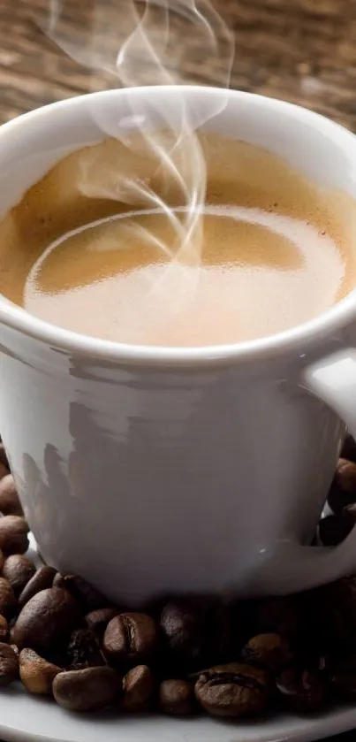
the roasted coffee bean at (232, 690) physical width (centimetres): 0.8
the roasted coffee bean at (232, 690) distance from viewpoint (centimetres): 27.6
